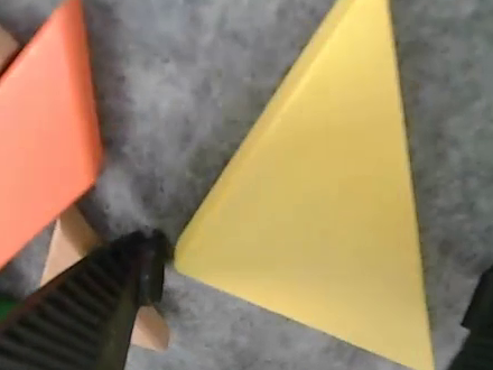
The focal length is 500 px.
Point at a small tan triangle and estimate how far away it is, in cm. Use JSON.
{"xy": [71, 246], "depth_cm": 11.0}
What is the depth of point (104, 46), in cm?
8.9
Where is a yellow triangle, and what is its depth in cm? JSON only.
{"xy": [321, 205], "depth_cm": 9.7}
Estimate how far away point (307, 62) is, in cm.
8.3
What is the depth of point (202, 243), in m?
0.10
